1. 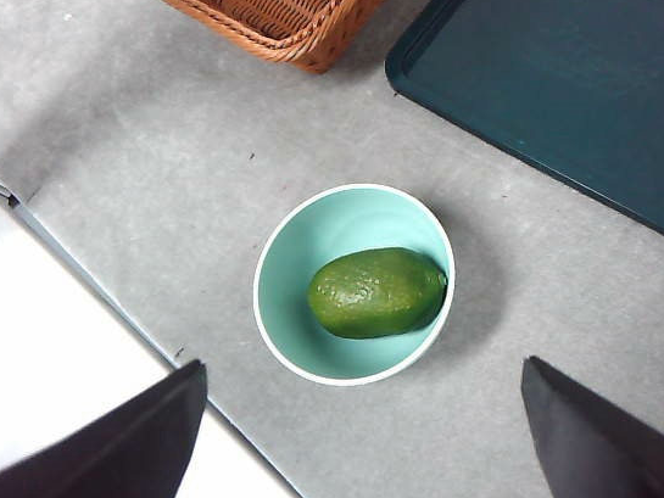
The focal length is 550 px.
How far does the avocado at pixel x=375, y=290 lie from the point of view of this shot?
31.0cm
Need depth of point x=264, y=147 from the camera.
43.5cm
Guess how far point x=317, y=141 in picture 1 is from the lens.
42.1cm
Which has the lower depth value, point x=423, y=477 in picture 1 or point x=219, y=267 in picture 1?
Point x=423, y=477 in picture 1
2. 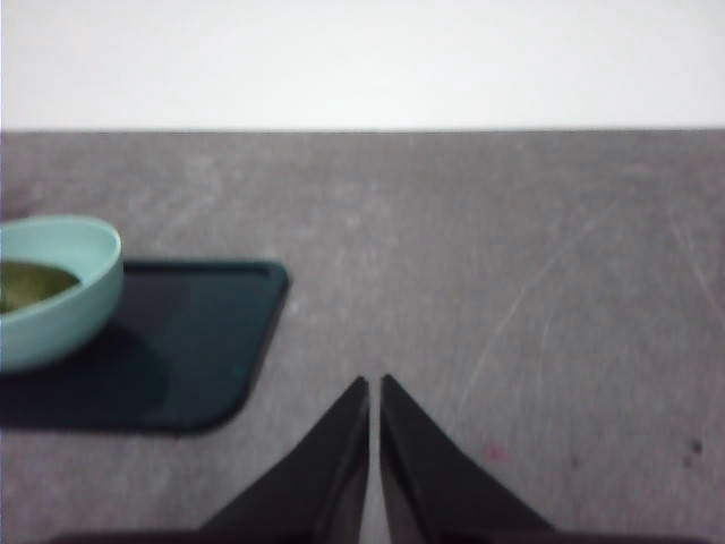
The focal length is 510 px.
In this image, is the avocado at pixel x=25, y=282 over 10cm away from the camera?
Yep
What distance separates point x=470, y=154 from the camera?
59.8cm
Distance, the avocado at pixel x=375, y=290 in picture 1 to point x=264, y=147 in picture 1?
18.0cm
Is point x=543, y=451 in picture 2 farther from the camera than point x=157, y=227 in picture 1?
Nope
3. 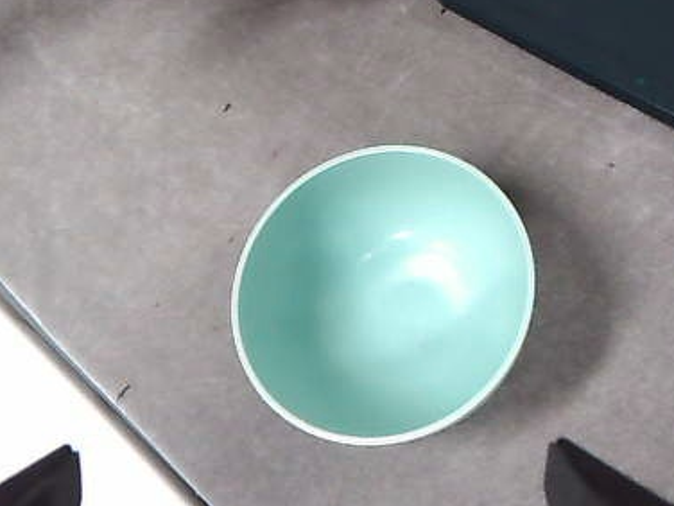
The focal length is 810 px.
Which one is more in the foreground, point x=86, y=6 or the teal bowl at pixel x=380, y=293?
The teal bowl at pixel x=380, y=293
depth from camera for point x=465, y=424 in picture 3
33.5cm
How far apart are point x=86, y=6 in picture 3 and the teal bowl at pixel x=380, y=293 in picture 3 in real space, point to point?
27.6cm
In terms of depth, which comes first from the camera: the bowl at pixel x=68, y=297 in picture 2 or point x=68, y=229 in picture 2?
The bowl at pixel x=68, y=297 in picture 2
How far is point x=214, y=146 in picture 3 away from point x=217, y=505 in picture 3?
18.3cm
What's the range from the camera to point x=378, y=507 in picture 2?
22.6cm
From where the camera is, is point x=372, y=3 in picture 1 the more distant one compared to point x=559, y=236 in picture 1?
Yep
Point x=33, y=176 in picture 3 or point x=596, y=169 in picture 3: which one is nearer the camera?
Point x=596, y=169 in picture 3
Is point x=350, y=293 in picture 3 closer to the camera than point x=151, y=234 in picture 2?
Yep
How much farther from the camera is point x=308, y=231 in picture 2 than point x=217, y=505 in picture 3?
8.8cm
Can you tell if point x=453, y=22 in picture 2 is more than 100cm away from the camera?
Nope
